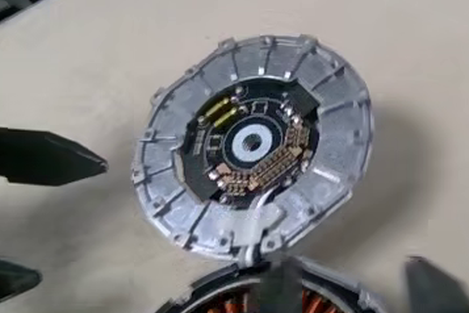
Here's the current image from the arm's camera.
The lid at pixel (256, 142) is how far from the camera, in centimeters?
17
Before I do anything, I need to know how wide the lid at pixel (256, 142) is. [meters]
0.08
